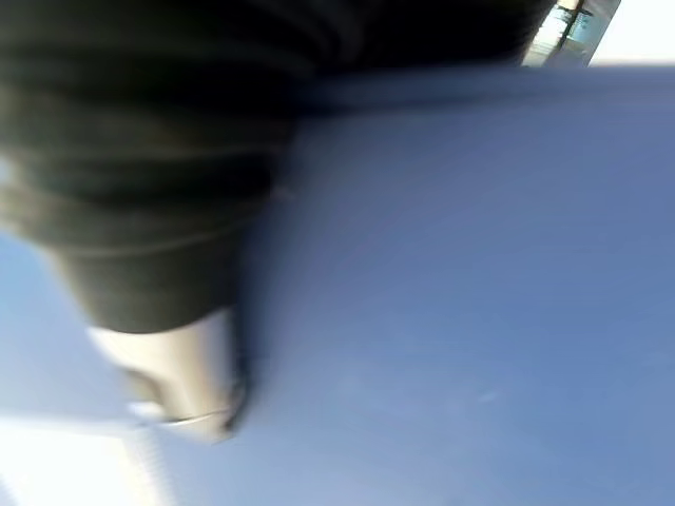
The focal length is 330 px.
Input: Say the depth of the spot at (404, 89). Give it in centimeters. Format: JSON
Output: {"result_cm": 8.3}
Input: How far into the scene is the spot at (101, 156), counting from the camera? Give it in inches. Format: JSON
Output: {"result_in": 2.7}
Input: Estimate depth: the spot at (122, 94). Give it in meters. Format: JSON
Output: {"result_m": 0.064}
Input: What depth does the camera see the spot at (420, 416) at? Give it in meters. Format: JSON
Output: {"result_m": 0.123}
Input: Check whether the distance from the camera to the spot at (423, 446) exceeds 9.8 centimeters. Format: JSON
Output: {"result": true}
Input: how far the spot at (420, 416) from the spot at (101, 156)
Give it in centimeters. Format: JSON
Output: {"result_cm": 12.6}
